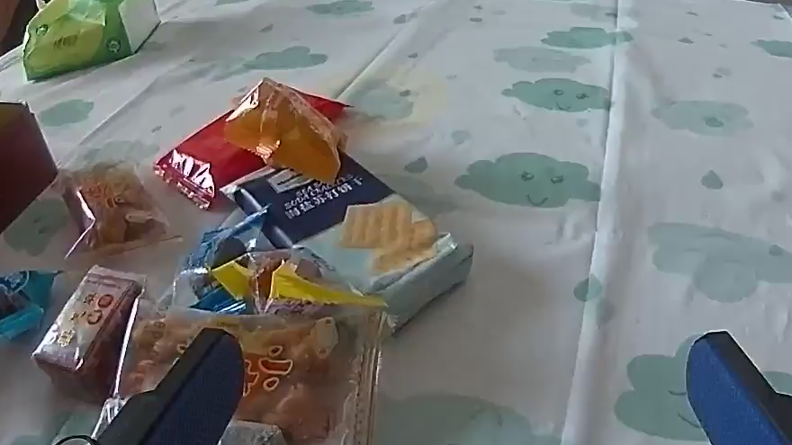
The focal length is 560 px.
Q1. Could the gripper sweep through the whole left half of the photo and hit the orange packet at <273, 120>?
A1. yes

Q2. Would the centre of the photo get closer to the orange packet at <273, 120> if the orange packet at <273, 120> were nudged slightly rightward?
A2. yes

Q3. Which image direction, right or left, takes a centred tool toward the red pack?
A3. left

